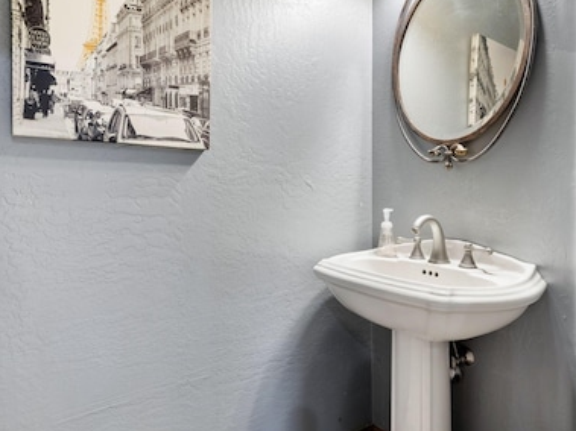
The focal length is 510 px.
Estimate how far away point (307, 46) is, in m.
1.547
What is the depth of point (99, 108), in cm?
119.0
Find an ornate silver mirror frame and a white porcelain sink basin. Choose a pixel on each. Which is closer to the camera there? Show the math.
Ornate silver mirror frame: at (462, 50), depth ≈ 144.3 cm
White porcelain sink basin: at (433, 292), depth ≈ 110.9 cm
Depths: 110.9 < 144.3
Answer: white porcelain sink basin
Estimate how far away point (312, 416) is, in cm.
158.7
